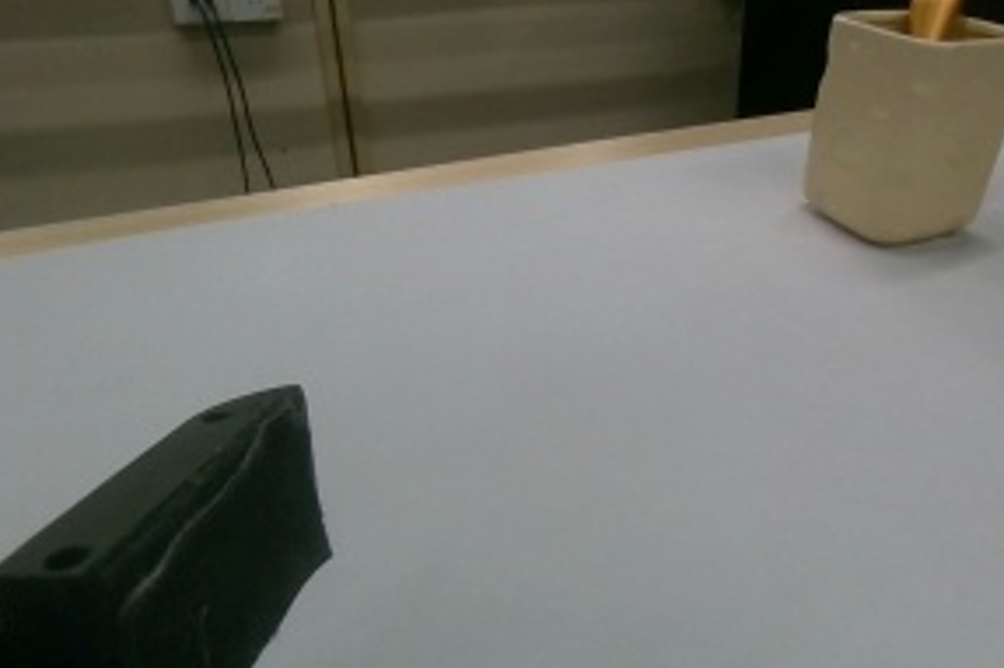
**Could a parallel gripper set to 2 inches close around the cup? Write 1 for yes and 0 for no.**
0

